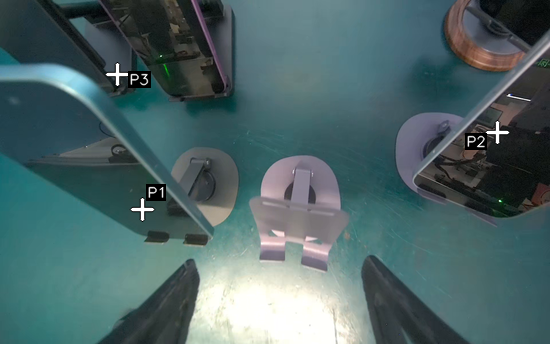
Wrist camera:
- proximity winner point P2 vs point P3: Point P2.
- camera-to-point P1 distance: 13 cm.
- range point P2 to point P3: 36 cm.
